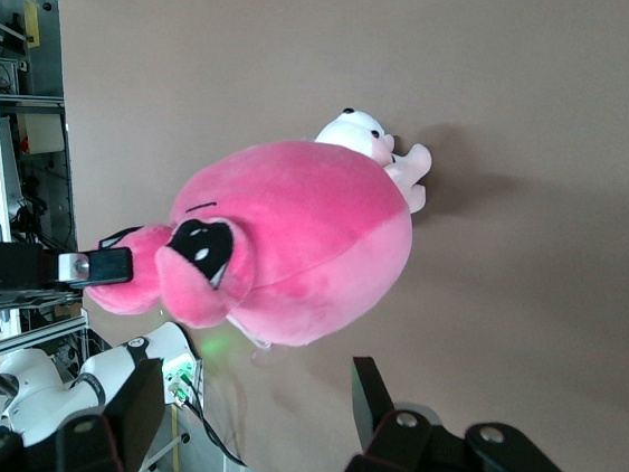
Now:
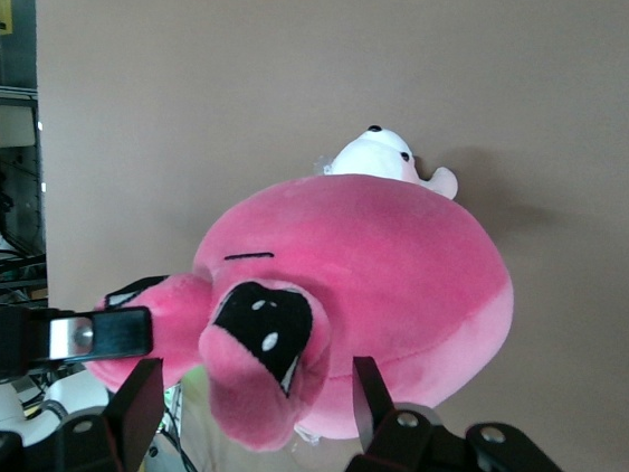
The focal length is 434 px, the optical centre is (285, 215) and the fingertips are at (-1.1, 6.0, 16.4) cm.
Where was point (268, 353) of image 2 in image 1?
[200, 261]
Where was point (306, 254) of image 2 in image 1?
[238, 200]
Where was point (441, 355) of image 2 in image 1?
[342, 264]
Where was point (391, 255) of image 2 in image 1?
[300, 195]
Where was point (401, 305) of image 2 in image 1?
[307, 230]
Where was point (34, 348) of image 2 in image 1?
[47, 272]
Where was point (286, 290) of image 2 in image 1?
[216, 222]
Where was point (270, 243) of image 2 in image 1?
[215, 195]
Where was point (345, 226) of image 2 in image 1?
[267, 177]
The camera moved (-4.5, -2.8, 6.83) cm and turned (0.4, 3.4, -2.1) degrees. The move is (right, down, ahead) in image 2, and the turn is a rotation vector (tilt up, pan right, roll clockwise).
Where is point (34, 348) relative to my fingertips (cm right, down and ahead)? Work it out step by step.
Same point in image 1: (47, 272)
Lens distortion: small
Corrected for the turn = (47, 272) rotated by (-0.4, -3.4, 2.1) degrees = (10, 268)
Parallax in y = 268 - 348 = -80 px
Pixels from centre = 268 - 215 = 53 px
Depth = (focal length · move down - pixels from centre · move ahead) / parallax = (434 · (-2.8) - 53 · 6.83) / (-80) = (-1215.2 - 361.99) / (-80) = -1577.19 / (-80) = 19.7 cm
Right of the camera ≈ -11.5 cm
Down from the camera ≈ 6.1 cm
From the fingertips = (right, down, depth) - fingertips = (-11.5, 6.1, 19.7) - (-1.1, 6.0, 16.4) = (-10.4, 0.1, 3.3) cm
Between the fingers? no
